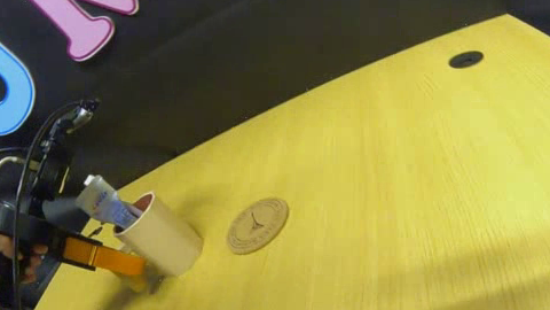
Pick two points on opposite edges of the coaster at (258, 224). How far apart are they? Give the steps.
Actual size ≈ 8.9 cm
Edge pixels: (229, 247), (287, 203)
Apparent size = √((287 - 229)² + (247 - 203)²) = 73 px
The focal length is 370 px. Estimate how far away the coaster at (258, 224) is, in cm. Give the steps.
Distance = focal length × actual size / apparent size = 370 × 8.9 / 73 = 45.1 cm
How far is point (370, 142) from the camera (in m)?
0.42
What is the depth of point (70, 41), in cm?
57.3
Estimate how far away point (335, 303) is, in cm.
28.0
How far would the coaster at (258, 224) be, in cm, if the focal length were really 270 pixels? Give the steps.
Distance = focal length × actual size / apparent size = 270 × 8.9 / 73 = 32.9 cm
